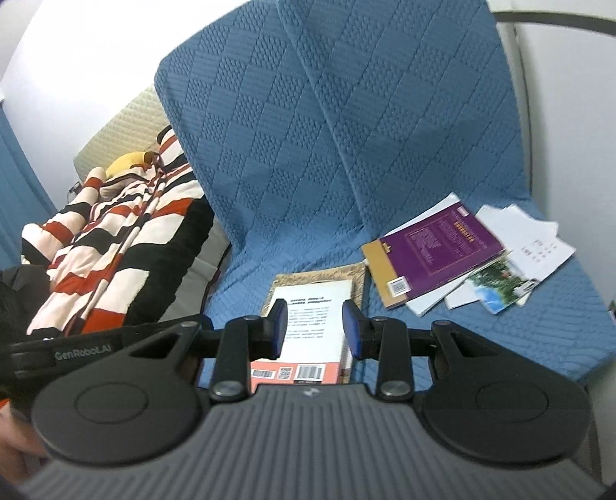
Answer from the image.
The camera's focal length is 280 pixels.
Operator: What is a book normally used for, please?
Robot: Reading
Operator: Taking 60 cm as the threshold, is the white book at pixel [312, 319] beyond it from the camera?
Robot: Nope
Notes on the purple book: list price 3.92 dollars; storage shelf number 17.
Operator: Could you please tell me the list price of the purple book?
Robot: 3.92 dollars
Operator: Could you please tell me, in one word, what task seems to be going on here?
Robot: Grasping
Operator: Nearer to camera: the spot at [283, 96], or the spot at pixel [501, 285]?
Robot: The spot at pixel [501, 285] is the nearer one.
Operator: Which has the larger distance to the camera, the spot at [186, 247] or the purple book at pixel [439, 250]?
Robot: The spot at [186, 247].
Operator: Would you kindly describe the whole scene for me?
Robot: A black gripper reaches toward a seat or bench covered in quilted blue fabric, where books and loose papers are lying. One book has a mostly white back cover, and another has a purple one. To the left, there is a striped cloth in black, white and rust-orange, with something yellow near its far end.
